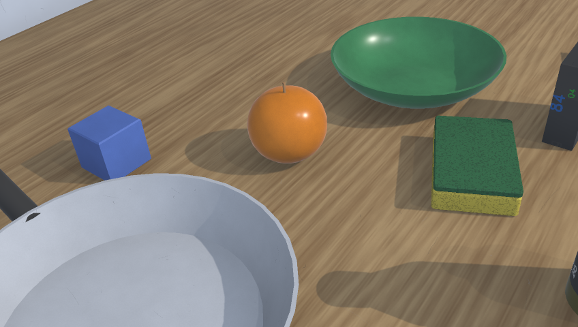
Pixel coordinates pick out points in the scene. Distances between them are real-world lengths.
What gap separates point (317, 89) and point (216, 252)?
26.6 cm

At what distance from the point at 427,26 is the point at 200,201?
0.377m

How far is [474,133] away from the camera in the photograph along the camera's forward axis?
510mm

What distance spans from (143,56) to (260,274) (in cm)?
42.9

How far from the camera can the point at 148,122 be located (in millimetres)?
613

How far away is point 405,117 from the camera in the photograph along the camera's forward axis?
23.10 inches

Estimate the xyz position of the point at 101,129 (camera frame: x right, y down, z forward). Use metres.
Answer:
(-0.171, -0.031, 0.519)

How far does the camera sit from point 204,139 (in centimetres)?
58.0

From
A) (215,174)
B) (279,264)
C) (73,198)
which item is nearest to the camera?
(279,264)

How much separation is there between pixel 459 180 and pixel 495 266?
0.076 meters

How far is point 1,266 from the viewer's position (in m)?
0.417

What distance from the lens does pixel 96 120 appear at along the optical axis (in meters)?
0.533

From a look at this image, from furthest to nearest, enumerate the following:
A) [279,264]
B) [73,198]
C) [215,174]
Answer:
[215,174], [73,198], [279,264]

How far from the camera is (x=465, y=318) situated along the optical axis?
0.387m

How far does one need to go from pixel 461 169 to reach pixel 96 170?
331 millimetres

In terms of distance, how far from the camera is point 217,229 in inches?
17.86

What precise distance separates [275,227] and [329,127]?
199 millimetres

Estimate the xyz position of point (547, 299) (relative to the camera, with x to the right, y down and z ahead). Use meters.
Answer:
(0.180, 0.095, 0.395)

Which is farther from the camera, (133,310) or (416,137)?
(416,137)

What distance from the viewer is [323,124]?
1.680 feet

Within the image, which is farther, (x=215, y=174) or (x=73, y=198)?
(x=215, y=174)

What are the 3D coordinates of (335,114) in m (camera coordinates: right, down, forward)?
(0.049, -0.052, 0.601)
